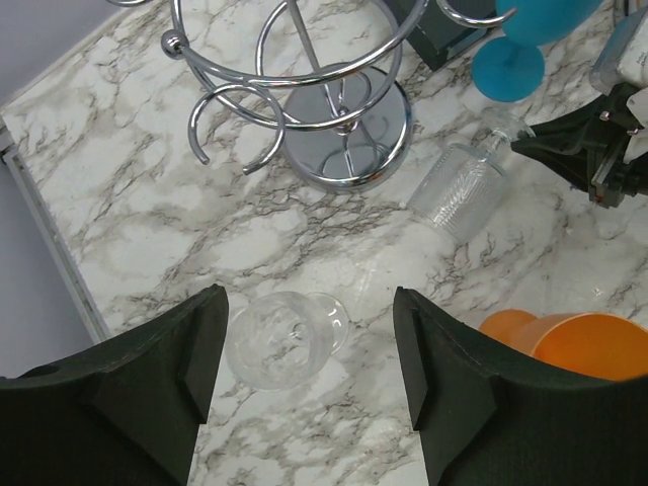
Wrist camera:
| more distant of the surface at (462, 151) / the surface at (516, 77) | surface at (516, 77) |
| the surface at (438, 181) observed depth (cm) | 35 |
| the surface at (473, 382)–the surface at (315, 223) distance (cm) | 37 |
